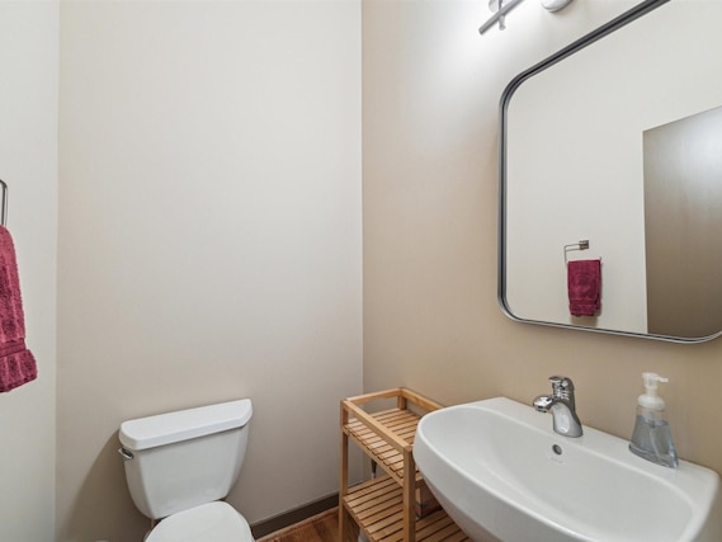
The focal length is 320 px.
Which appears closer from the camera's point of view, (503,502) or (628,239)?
(503,502)

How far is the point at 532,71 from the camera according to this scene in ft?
2.90

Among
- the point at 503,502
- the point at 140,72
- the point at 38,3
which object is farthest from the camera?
the point at 140,72

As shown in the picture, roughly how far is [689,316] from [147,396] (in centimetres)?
166

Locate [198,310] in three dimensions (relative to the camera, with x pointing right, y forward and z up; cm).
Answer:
(-68, 134, -16)

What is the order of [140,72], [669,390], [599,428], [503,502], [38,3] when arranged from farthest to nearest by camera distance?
[140,72], [38,3], [599,428], [669,390], [503,502]

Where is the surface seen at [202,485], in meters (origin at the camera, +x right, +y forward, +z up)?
(-0.59, 1.19, -0.80)

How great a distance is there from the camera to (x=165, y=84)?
1280 millimetres

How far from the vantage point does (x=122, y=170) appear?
4.00 feet

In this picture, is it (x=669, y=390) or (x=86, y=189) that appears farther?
(x=86, y=189)

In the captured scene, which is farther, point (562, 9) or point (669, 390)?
point (562, 9)

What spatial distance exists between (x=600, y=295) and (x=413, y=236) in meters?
0.71

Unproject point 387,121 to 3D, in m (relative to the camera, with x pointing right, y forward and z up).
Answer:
(0.13, 1.50, 0.71)

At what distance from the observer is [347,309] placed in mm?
1666

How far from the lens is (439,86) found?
3.95ft

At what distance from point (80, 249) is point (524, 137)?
5.05 ft

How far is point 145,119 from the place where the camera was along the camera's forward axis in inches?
49.2

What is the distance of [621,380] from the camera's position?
71 centimetres

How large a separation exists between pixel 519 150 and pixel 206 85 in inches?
49.8

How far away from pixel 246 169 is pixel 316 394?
111 centimetres

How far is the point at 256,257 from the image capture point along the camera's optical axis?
144 centimetres

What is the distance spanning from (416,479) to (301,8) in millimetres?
2021

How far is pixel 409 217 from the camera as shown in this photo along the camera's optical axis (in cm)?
136
